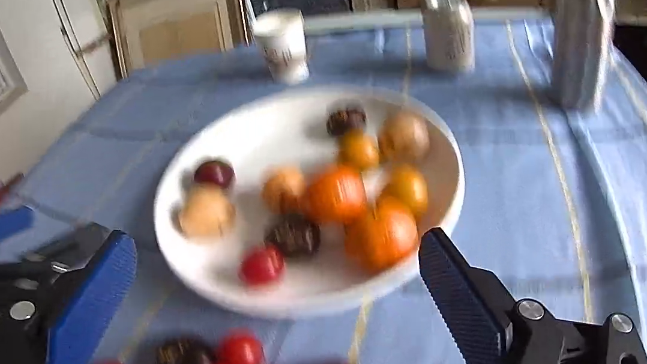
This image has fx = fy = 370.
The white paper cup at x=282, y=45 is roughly 63 mm across.
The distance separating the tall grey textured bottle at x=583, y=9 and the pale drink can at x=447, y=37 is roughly 175 mm.
